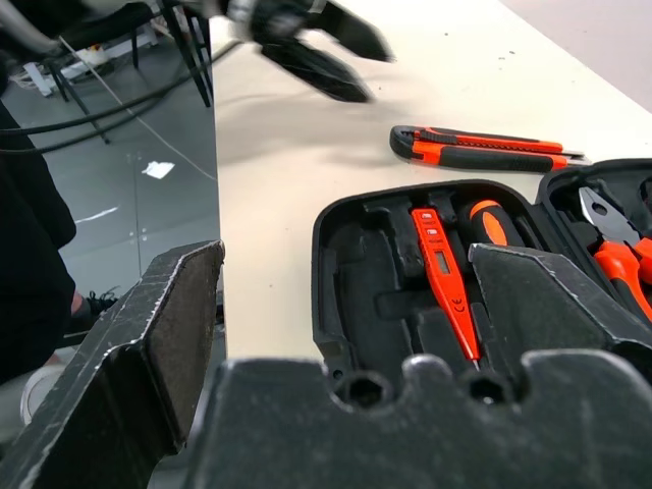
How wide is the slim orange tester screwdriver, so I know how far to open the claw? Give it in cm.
1.8 cm
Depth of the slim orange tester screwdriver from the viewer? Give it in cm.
23.4 cm
